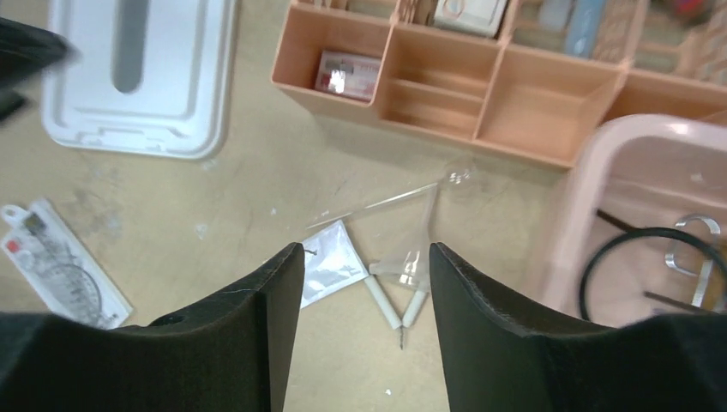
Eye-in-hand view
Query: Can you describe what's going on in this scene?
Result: Two gripper fingers reach in over a tan surface where a small clear packet, some clear plastic pieces and thin white sticks are lying. A divided, orange-brown organizer holding a few items sits at the top, and a pale pink bin with a black cable-like loop in it is on the right. On the left are a white lid-like object and a narrow white piece with something wiry on it.
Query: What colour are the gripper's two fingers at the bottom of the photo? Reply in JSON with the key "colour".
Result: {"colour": "black"}
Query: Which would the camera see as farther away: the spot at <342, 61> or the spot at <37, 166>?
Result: spot at <37, 166>
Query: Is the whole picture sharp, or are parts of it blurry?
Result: Parts of it are blurry, especially toward the left and right edges.
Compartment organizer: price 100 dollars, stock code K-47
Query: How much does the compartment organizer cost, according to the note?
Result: 100 dollars
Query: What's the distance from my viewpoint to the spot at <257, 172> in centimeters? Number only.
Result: 38.1
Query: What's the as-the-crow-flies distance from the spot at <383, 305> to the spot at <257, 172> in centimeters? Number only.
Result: 18.4
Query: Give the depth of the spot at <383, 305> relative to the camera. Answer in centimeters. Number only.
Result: 34.9
